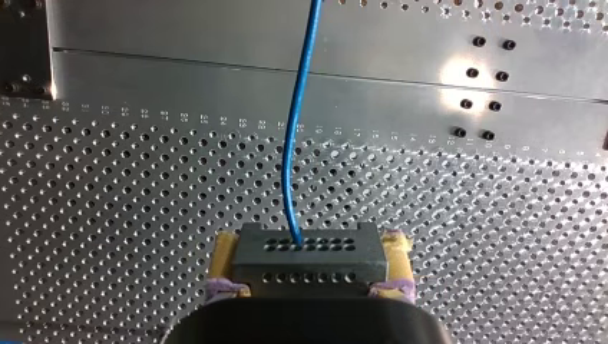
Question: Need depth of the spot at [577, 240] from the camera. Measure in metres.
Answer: 0.491 metres

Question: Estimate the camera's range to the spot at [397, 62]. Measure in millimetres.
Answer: 429 millimetres

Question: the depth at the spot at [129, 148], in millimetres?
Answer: 453 millimetres

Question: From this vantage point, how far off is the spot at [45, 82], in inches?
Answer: 16.8 inches

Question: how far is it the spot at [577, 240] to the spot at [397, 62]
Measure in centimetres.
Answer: 29.1 centimetres

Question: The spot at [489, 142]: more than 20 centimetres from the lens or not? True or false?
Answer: true

